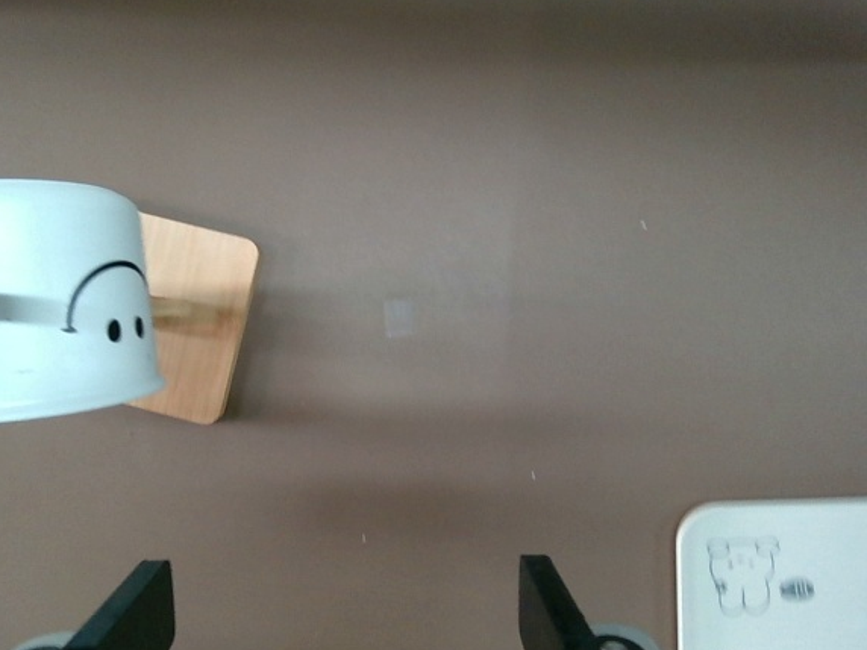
Tell me whether the wooden block @ x=205, y=267 is above or below the gripper axis in the wrist view, and how far. Give it in cm. No need to be exact. Tell me briefly.
That's 10 centimeters up, gripper frame.

The wooden block @ x=205, y=267 sits on which side of the fingers, left or right? Tell me briefly.
That's left.

The wooden block @ x=205, y=267 — how far ahead of the fingertips along the approach axis? Give it in cm. No need to be exact. Tell me briefly.
34 centimeters.

